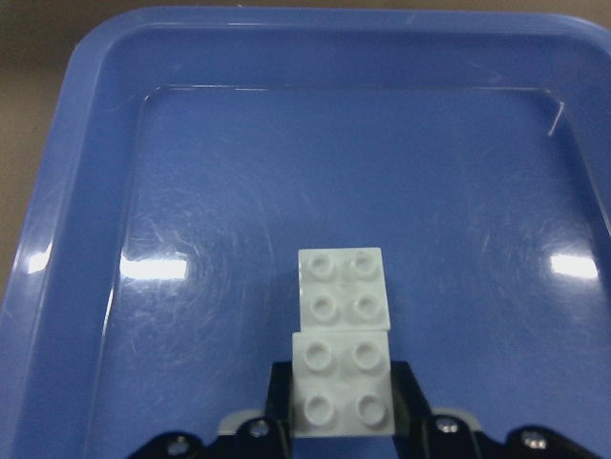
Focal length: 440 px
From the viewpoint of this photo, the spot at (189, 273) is 18 cm away.
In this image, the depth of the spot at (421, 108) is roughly 23 cm.
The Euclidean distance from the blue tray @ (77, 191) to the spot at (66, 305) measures 5 cm.
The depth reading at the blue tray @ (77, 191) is 18 cm.
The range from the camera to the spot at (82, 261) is 17 cm.
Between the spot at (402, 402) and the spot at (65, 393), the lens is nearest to the spot at (402, 402).
